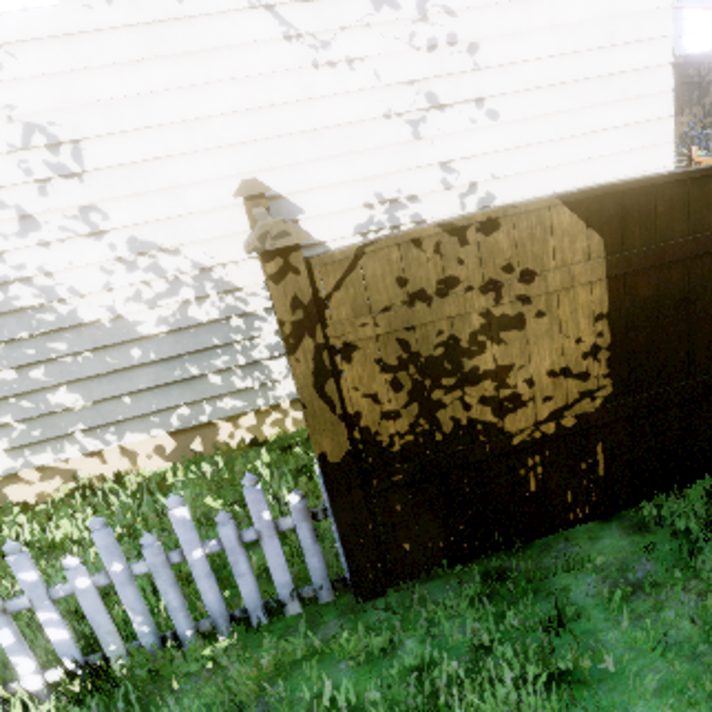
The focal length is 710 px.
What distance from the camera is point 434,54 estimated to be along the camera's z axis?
6851 millimetres

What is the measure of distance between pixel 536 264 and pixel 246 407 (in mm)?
4030

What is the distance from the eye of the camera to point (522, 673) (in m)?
3.80

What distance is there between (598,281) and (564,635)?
7.33 ft

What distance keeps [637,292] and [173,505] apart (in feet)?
10.7

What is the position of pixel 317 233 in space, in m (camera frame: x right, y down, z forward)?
(-0.33, -1.15, 7.13)

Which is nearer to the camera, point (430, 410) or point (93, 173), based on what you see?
point (430, 410)

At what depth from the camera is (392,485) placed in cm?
460

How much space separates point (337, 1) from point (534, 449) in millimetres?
4355

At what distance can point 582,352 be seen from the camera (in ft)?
15.0

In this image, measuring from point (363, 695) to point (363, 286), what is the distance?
2.39m

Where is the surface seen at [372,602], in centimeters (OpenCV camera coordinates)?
(12, 168, 467)

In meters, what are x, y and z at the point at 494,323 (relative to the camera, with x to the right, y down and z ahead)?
(0.88, -0.19, 4.41)

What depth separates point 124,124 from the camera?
6.60 metres

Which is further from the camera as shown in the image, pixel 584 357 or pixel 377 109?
pixel 377 109

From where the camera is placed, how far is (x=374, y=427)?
447 centimetres

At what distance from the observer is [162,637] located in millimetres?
4736

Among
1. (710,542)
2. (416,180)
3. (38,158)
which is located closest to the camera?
(710,542)

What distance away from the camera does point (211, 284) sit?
23.3 ft

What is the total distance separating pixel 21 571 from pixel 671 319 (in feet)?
14.4

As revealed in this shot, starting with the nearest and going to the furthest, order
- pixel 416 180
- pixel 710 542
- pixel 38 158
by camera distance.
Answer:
pixel 710 542
pixel 38 158
pixel 416 180

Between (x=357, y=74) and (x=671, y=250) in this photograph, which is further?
(x=357, y=74)

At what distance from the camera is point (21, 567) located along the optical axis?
4408 mm
